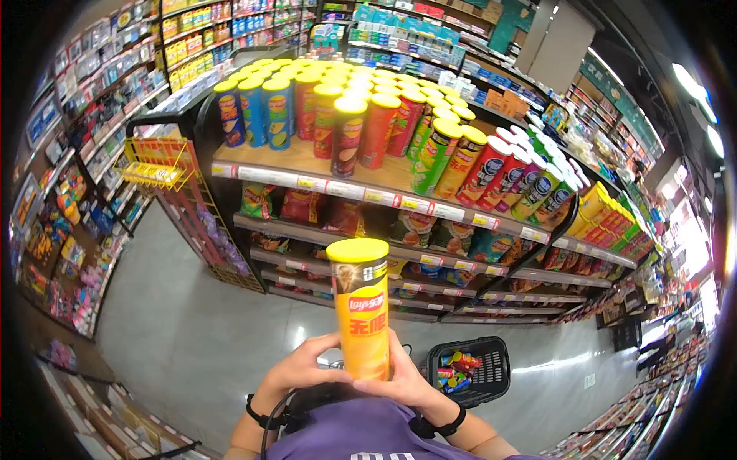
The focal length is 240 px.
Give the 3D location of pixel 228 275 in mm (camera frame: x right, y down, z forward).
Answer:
(-878, 290, 1250)

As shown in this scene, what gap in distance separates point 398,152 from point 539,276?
98.7cm

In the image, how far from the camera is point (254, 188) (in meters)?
0.693

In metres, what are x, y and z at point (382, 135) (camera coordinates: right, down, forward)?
(0.028, -0.226, 0.546)

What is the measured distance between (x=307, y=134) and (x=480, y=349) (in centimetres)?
159.6

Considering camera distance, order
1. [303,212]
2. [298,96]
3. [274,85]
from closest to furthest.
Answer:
[274,85] → [298,96] → [303,212]

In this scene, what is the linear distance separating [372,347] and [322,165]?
494 millimetres

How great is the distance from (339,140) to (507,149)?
1.355 feet

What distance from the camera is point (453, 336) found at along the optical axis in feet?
5.686

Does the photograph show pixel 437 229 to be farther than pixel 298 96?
Yes

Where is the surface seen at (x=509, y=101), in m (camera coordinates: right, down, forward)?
(0.711, -0.648, 0.923)

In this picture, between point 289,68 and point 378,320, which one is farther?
point 289,68

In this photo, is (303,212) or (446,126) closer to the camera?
(446,126)

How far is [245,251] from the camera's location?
1019 millimetres

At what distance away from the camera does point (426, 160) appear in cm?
54.0

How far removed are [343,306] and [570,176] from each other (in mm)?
778

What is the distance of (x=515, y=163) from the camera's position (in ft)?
1.645

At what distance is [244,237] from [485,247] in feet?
3.329

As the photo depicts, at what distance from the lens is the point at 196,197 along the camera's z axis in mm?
662

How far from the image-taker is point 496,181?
1.866 feet

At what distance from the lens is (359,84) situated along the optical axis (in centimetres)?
53.9

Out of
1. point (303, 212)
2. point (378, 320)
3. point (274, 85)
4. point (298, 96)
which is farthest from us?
point (303, 212)

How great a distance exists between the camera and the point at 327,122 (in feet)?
1.749
